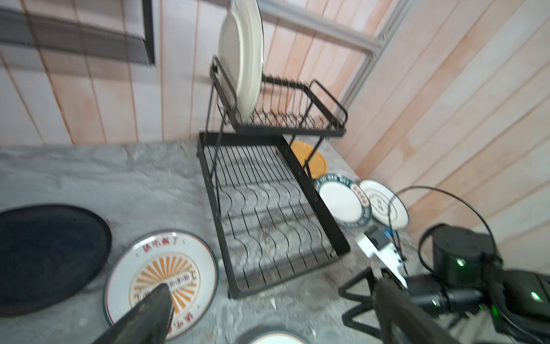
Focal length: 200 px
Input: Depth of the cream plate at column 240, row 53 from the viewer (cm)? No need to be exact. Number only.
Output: 30
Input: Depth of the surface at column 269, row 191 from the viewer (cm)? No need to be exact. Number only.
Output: 60
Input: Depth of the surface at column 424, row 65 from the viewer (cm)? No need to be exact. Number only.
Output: 68
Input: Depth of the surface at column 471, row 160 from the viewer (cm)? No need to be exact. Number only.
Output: 61
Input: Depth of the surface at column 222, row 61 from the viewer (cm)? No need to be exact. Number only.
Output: 39
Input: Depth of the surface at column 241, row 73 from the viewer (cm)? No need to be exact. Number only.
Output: 31
